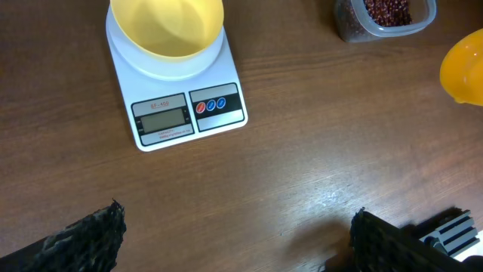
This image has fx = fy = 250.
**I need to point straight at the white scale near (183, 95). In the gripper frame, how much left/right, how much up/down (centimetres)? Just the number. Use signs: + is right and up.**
-8, -2

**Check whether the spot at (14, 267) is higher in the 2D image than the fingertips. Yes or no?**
no

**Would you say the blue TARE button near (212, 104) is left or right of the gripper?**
left

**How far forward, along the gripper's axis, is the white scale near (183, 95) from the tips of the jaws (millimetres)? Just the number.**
242

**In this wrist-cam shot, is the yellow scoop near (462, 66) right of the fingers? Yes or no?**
yes

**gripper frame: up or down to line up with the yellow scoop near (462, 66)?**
up

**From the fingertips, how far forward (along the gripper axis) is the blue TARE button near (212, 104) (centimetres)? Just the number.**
25

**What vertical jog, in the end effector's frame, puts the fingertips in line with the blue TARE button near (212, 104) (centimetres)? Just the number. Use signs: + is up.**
-4

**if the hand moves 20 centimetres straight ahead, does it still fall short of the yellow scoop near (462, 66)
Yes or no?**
no

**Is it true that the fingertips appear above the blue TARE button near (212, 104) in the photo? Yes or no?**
no

